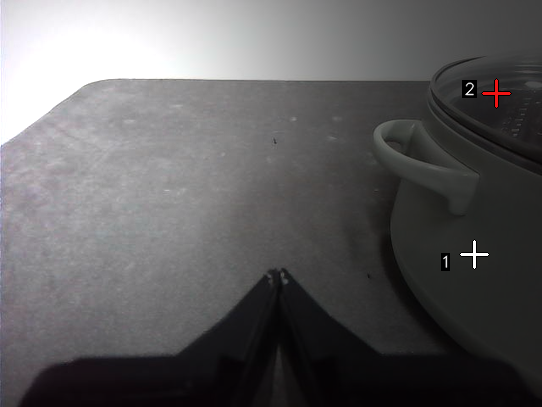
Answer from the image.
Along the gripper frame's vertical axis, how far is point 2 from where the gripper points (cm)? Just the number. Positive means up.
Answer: 4.7
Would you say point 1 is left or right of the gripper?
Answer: right
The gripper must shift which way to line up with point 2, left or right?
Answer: right
